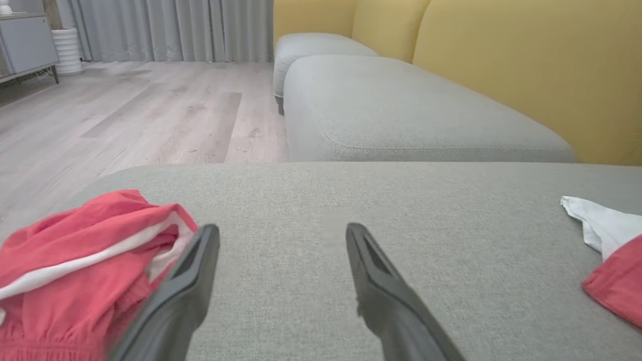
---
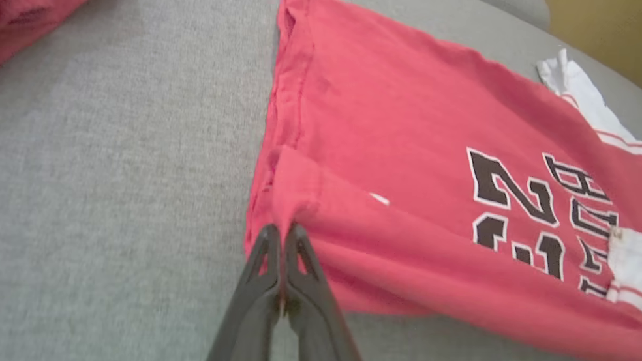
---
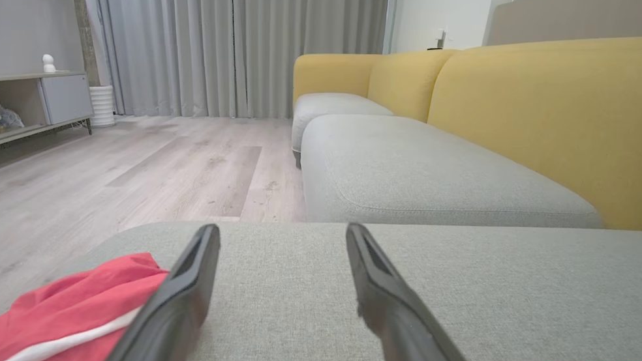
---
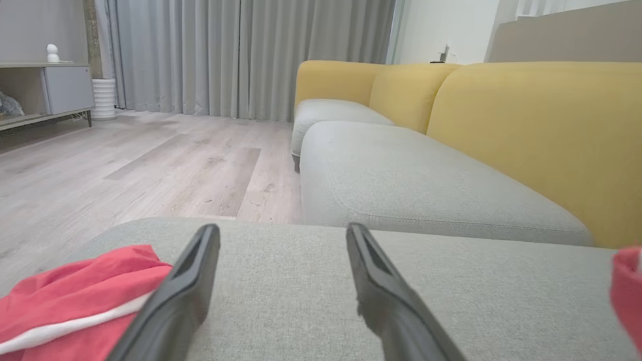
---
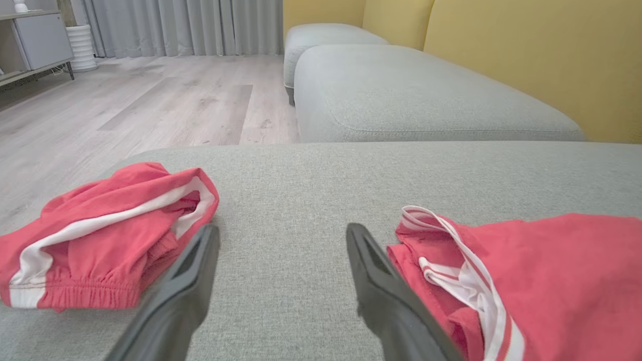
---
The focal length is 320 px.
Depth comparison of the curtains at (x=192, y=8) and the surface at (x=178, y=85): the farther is the curtains at (x=192, y=8).
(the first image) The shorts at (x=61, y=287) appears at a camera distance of 16.4 cm.
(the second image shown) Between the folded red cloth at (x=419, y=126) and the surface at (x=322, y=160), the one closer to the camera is the surface at (x=322, y=160).
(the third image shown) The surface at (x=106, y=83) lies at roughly 331.5 cm from the camera.
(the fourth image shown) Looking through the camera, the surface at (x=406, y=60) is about 302.9 cm away.
